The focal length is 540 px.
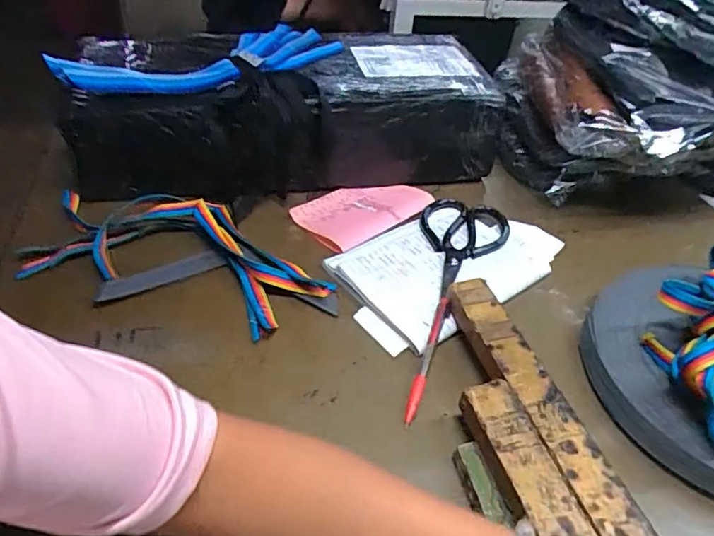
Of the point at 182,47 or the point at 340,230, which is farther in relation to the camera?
the point at 182,47

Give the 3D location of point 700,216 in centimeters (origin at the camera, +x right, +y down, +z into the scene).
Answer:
(45.8, -6.8, 72.0)

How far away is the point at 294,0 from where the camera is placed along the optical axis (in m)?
2.545

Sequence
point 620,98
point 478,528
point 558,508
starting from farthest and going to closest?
point 620,98 > point 558,508 > point 478,528

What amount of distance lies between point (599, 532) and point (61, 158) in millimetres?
699

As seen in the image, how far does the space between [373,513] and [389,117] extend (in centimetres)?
48.1

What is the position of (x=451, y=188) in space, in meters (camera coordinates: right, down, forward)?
(0.126, -0.106, 0.722)

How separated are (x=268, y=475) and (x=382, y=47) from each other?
62.3 centimetres

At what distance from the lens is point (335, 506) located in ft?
0.914

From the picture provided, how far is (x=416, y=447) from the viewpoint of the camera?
0.445 meters

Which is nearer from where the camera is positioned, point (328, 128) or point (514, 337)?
point (514, 337)

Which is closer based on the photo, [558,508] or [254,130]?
[558,508]

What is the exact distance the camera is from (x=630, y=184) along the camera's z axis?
2.500 feet

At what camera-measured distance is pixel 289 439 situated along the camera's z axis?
0.303 meters

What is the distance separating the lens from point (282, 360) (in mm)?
498

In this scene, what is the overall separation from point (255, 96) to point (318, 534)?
47.9 cm

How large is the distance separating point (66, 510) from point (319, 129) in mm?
486

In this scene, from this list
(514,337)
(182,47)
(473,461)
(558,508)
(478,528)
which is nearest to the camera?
(478,528)

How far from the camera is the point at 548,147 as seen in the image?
67.7 cm

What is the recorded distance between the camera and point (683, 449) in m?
0.416

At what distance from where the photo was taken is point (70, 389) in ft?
0.836

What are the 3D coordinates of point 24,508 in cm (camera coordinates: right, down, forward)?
(-14.8, 10.7, 24.0)

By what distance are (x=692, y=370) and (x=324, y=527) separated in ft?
1.025
